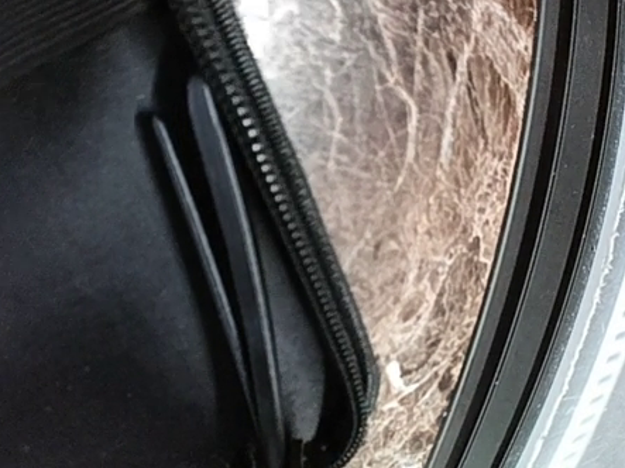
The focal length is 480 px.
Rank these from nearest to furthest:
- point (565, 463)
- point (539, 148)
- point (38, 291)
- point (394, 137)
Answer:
point (38, 291)
point (394, 137)
point (539, 148)
point (565, 463)

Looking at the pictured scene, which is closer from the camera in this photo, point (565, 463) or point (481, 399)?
point (481, 399)

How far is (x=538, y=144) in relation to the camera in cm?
12.2

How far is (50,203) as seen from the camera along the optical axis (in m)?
0.068

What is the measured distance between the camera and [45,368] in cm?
7.4

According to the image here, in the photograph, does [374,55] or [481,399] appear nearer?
[374,55]

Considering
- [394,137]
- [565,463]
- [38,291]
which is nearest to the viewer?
[38,291]

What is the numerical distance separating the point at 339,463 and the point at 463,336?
4.8cm

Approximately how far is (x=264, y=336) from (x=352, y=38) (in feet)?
0.193

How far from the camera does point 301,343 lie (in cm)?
9.8

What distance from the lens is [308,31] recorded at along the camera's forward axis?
0.270 feet

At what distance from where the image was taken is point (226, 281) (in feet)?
0.283

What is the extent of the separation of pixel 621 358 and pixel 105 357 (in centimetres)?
22.0

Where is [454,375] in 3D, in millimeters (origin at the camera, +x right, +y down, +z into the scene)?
(41, 41, 132)

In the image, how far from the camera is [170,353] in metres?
0.085

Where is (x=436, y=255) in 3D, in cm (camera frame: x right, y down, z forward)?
(3.0, 0.5, 11.3)

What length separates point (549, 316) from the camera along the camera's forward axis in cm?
14.9

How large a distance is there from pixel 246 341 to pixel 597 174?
124 millimetres

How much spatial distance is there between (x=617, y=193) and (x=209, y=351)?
0.144m

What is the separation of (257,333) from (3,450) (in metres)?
0.056

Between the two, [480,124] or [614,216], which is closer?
[480,124]

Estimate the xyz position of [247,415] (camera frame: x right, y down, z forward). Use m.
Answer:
(-0.013, 0.038, 0.096)

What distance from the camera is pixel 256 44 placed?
0.257 ft
